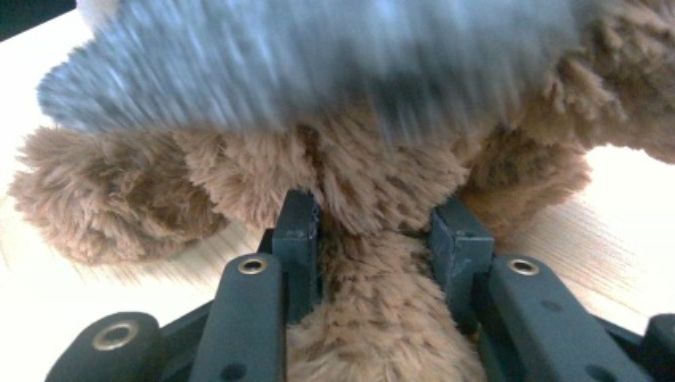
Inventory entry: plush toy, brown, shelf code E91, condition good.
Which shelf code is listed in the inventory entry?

The shelf code listed is E91.

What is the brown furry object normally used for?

Playing and cuddling

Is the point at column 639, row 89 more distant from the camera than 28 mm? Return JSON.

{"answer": true}

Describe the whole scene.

A black gripper is closed around part of a brown plush toy lying on a pale surface with a wood grain. A fuzzy blue-grey part or item stretches across the top of the view, in front of the brown fur.

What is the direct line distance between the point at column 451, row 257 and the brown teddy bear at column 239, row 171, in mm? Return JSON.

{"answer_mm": 58}

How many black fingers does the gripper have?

Two

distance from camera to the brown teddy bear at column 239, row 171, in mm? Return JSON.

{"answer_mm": 93}

